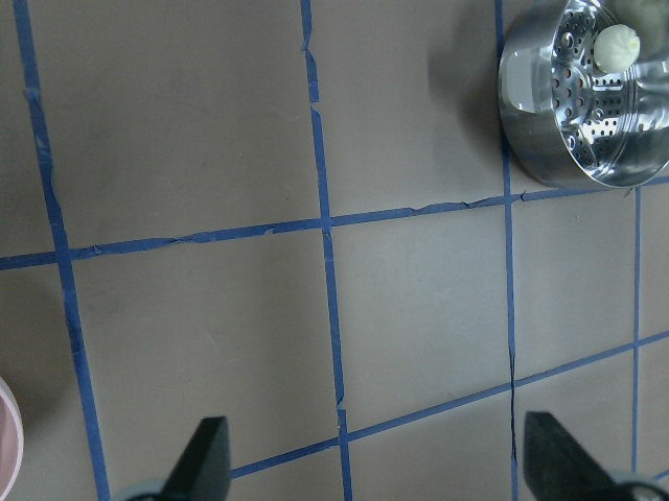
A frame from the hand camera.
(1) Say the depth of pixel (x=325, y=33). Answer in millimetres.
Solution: In camera coordinates, pixel (x=325, y=33) has a depth of 466 mm.
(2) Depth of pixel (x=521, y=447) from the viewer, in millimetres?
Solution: Relative to the camera, pixel (x=521, y=447) sits at a depth of 634 mm.
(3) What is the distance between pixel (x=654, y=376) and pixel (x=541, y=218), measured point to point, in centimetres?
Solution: The distance of pixel (x=654, y=376) from pixel (x=541, y=218) is about 35.0 cm.
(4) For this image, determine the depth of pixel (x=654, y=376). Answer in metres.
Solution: The estimated depth of pixel (x=654, y=376) from the camera is 0.732 m.
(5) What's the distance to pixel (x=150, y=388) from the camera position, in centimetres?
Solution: The z-distance from the camera to pixel (x=150, y=388) is 43.7 cm.
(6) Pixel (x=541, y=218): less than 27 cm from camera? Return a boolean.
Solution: false
